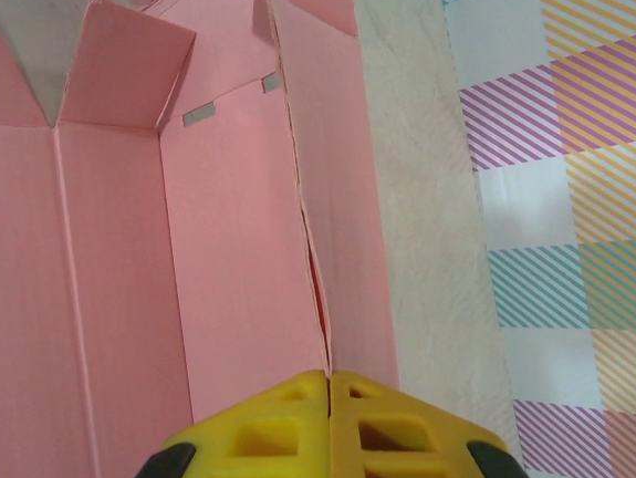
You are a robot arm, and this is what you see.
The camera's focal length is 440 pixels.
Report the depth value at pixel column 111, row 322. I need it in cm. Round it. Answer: 16 cm
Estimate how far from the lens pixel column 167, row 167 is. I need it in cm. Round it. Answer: 17 cm
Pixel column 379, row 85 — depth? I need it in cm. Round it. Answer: 32 cm
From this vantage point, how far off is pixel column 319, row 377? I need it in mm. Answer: 87 mm
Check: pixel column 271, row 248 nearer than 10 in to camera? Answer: yes
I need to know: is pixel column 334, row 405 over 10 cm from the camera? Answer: no
